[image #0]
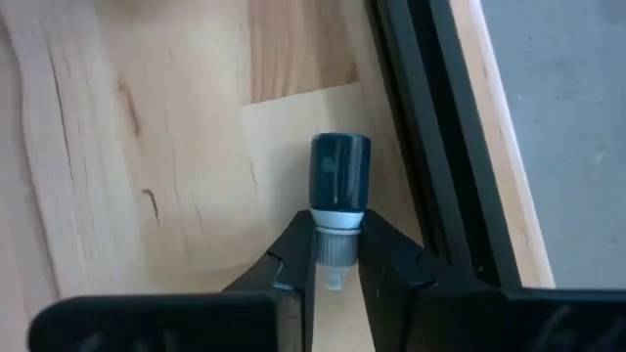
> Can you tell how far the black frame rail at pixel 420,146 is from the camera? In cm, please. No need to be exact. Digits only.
10
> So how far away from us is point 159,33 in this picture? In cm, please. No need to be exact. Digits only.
12
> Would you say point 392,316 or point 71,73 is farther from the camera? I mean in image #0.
point 71,73
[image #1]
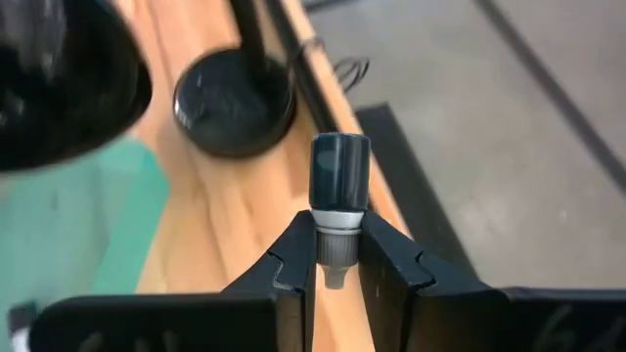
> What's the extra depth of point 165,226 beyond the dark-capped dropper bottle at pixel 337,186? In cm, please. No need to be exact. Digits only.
21
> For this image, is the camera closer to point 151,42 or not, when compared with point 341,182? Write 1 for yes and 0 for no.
0
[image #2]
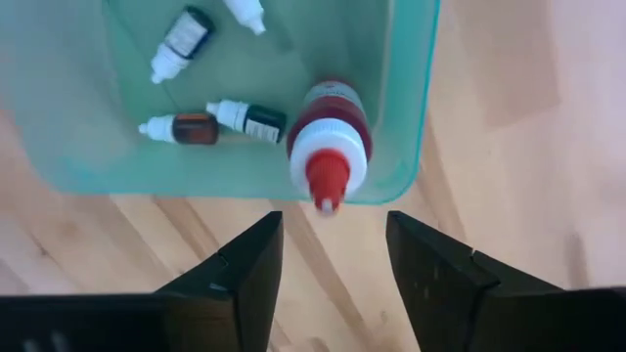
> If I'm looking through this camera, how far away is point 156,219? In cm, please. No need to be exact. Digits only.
25
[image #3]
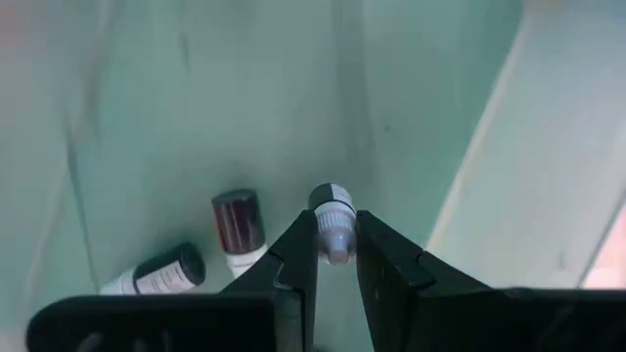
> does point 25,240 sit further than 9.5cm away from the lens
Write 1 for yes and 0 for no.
1
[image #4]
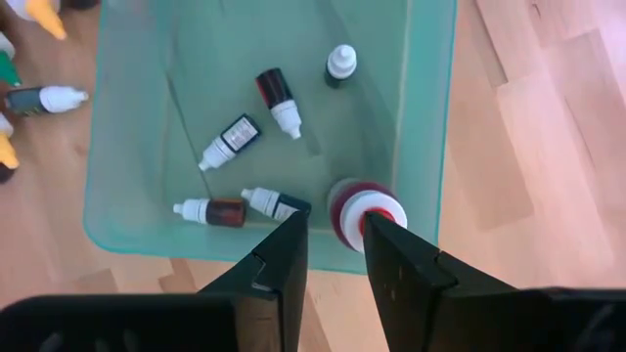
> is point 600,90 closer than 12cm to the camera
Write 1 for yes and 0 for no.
0
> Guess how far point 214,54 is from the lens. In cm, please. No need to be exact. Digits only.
23
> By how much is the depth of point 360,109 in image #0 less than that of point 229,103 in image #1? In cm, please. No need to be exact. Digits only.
21
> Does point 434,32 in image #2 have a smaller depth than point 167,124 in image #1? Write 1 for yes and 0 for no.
1
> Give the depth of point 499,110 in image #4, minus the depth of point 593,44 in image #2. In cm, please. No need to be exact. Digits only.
6
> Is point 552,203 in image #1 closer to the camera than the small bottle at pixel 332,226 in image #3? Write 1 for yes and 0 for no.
0
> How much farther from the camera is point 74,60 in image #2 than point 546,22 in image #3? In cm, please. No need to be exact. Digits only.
5
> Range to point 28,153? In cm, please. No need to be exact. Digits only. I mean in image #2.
23
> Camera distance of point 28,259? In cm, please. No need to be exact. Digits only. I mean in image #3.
14
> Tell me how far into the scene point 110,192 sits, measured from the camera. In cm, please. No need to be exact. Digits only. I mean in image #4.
23
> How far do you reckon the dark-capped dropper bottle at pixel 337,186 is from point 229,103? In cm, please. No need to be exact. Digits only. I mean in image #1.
25
